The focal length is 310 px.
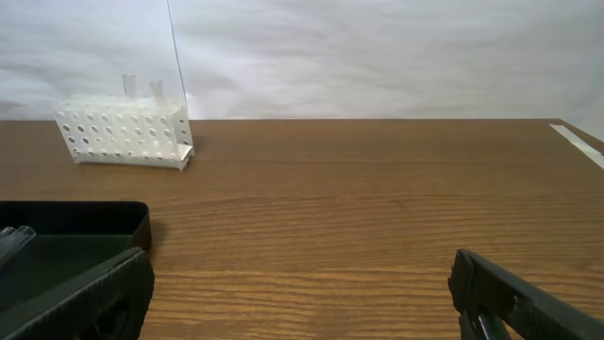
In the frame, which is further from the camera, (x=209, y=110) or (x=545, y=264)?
(x=209, y=110)

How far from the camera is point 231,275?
30.2 centimetres

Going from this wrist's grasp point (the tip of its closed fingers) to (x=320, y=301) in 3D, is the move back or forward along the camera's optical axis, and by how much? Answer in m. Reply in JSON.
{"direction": "forward", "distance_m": 0.181}

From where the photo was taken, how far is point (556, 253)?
33.0cm

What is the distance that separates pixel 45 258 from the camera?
314 mm

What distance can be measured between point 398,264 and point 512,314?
26.4cm

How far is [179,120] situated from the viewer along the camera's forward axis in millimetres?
449

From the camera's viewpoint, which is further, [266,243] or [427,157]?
[427,157]

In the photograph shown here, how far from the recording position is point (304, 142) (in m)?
0.545

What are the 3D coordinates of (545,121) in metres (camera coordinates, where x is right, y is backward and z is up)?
(0.508, -0.639, 0.109)

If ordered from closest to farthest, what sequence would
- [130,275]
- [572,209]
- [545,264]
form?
1. [130,275]
2. [545,264]
3. [572,209]

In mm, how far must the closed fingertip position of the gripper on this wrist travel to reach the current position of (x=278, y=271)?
222

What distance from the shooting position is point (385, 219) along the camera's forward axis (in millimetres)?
375

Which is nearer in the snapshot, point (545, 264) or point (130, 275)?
point (130, 275)

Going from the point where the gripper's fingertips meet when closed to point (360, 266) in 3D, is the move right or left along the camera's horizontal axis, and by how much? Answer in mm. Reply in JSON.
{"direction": "right", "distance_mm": 59}

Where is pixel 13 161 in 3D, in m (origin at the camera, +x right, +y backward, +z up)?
(-0.453, -0.480, 0.018)

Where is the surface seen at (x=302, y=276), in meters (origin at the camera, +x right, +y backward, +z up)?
(0.000, -0.303, -0.101)

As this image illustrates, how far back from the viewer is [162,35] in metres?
0.538

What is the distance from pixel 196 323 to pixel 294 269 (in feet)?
0.331

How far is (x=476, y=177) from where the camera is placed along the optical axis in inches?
17.96

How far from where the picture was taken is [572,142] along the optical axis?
1.839 ft

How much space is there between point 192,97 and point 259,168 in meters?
0.242

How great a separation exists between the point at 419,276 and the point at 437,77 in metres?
0.429

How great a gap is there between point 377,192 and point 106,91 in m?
0.541

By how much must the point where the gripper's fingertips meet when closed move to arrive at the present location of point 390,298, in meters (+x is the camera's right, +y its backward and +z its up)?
(0.080, -0.184, -0.086)

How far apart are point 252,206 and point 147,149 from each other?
193mm

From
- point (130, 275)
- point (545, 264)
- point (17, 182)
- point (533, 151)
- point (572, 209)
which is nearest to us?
point (130, 275)
